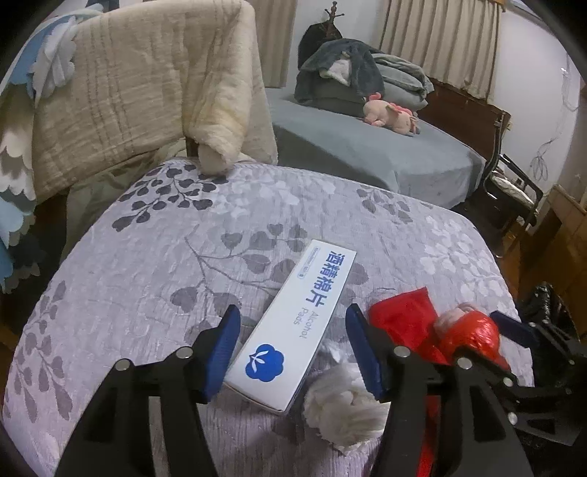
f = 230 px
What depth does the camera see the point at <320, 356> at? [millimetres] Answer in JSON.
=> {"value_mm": 146}
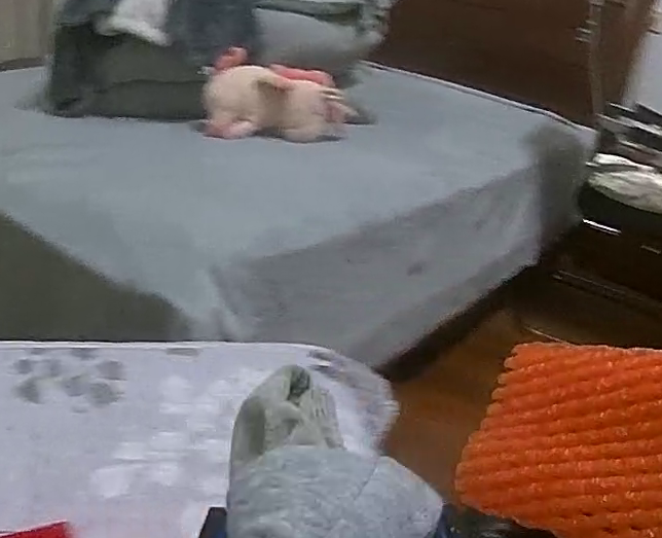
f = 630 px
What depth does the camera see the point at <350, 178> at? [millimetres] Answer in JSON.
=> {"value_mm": 1104}
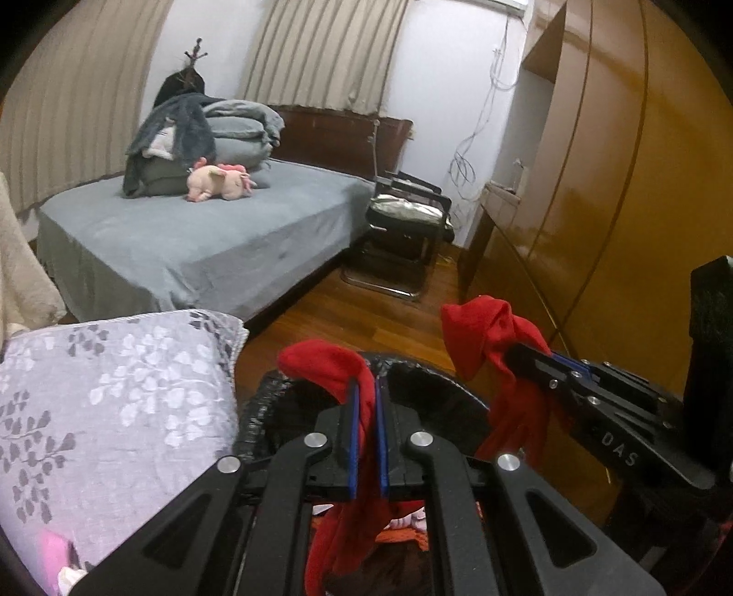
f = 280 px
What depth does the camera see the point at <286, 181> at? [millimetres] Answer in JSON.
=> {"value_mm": 1472}
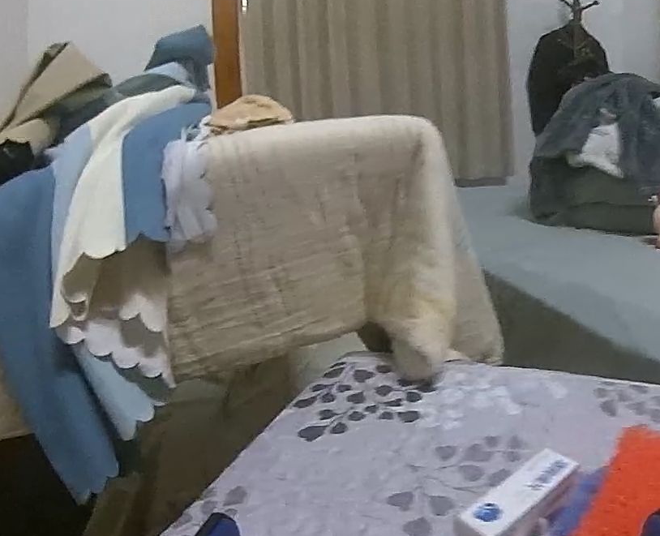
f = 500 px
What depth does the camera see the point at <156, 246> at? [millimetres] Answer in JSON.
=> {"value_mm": 484}
